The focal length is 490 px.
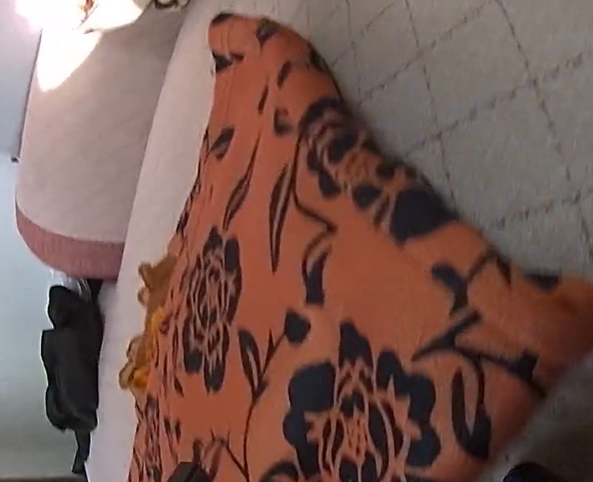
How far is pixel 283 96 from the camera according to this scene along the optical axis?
0.184 meters

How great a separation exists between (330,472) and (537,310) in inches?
2.90

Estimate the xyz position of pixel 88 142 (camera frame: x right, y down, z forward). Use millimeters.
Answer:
(-315, -159, 686)

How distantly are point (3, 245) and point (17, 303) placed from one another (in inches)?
6.68

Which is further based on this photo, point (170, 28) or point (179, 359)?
point (170, 28)

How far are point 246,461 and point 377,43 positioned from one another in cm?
16.6

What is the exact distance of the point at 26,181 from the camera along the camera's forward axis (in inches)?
28.96

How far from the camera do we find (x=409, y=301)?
111mm

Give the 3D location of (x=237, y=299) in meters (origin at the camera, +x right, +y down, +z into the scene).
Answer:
(-0.023, 0.023, 0.189)

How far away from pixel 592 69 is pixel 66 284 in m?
0.906

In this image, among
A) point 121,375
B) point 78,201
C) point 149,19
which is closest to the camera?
point 121,375

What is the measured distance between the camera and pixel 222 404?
18.6 cm

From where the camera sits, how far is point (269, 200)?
0.178 meters

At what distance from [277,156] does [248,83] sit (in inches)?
2.28

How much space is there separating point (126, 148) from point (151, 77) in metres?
0.113

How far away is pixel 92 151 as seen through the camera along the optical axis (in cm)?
69.2

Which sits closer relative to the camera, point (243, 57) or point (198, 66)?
point (243, 57)

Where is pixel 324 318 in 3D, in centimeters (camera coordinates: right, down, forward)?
(0.8, 2.2, 13.7)

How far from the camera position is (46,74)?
26.16 inches

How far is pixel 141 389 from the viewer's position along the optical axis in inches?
15.46

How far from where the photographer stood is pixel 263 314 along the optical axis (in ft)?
0.553

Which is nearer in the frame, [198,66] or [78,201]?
[198,66]

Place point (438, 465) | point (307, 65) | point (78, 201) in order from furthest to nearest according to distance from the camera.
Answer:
point (78, 201)
point (307, 65)
point (438, 465)
